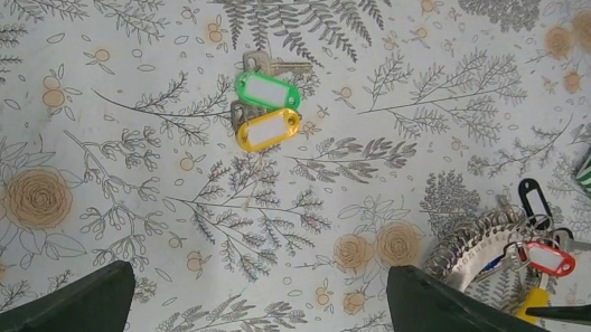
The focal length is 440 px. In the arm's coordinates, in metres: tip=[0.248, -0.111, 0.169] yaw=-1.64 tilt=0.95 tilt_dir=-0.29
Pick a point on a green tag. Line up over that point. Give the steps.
Green tag: pixel (260, 89)
Spot straight below the gripper: (194, 253)
Error right in the image ≈ 0.044 m
Error up in the image ≈ 0.116 m
Image right, in the arm's axes = (cos(yaw), sin(yaw)) = (cos(-1.64), sin(-1.64)) = (-0.069, -0.998)
Image up, in the arm's axes = (-sin(yaw), cos(yaw)) = (0.998, -0.069)
Move = error right × image right + error up × image up = 0.044 × (-0.069, -0.998) + 0.116 × (0.998, -0.069) = (0.113, -0.052) m
New position = tip + move = (0.248, -0.111) + (0.113, -0.052) = (0.361, -0.163) m
Length of the move = √(0.113² + (-0.052)²) = 0.124 m
Lined up to begin with (within 0.02 m)? 0.124 ≥ 0.02, so no
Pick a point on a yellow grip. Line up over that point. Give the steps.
Yellow grip: pixel (538, 296)
Spot straight below the gripper: (194, 253)
Error right in the image ≈ 0.297 m
Error up in the image ≈ -0.041 m
Image right, in the arm's axes = (cos(yaw), sin(yaw)) = (cos(-1.64), sin(-1.64)) = (-0.069, -0.998)
Image up, in the arm's axes = (-sin(yaw), cos(yaw)) = (0.998, -0.069)
Move = error right × image right + error up × image up = 0.297 × (-0.069, -0.998) + (-0.041) × (0.998, -0.069) = (-0.061, -0.294) m
New position = tip + move = (0.248, -0.111) + (-0.061, -0.294) = (0.187, -0.405) m
Length of the move = √((-0.061)² + (-0.294)²) = 0.300 m
Lined up to begin with (within 0.02 m)? 0.300 ≥ 0.02, so no
